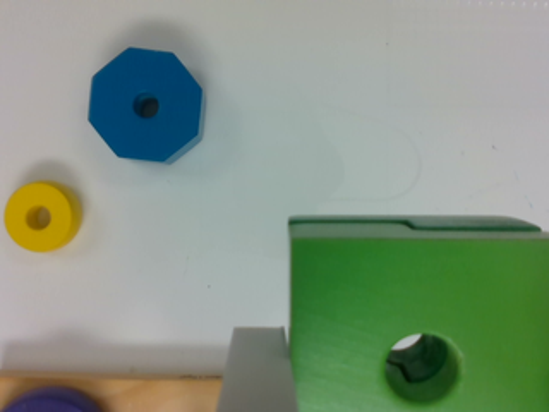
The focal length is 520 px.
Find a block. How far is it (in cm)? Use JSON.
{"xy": [146, 98], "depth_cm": 34.9}
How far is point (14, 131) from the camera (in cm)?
36.1
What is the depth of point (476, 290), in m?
0.107
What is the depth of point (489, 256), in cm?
10.6
